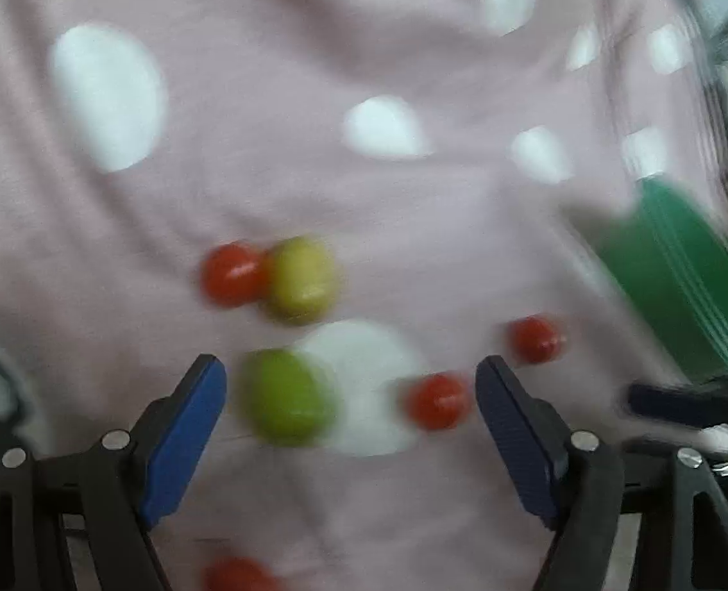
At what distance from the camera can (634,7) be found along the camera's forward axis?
33.5 centimetres

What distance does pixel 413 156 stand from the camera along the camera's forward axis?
10.56 inches

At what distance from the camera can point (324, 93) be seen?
23.8 centimetres

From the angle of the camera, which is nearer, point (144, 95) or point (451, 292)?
point (144, 95)

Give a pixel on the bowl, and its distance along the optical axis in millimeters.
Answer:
[682, 288], 186 millimeters

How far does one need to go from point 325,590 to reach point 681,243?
429mm

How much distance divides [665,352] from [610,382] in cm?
5.0

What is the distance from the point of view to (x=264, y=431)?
151mm

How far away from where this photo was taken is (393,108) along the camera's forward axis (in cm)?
28.0

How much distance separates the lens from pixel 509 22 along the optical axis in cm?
27.4

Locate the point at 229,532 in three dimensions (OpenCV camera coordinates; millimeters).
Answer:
(-53, 98, 133)

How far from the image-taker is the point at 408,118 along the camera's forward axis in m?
0.290

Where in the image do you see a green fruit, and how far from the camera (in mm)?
(288,407), 148 mm

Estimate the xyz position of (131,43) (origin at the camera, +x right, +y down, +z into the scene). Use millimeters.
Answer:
(-112, -118, 135)

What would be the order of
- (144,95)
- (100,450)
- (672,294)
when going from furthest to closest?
1. (672,294)
2. (144,95)
3. (100,450)

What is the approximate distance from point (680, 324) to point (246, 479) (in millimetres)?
262

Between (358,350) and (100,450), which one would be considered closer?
(100,450)

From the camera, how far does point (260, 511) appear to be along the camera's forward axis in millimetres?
142

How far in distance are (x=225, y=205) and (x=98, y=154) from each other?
0.230ft

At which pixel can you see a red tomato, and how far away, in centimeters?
(439,402), 17.4 centimeters
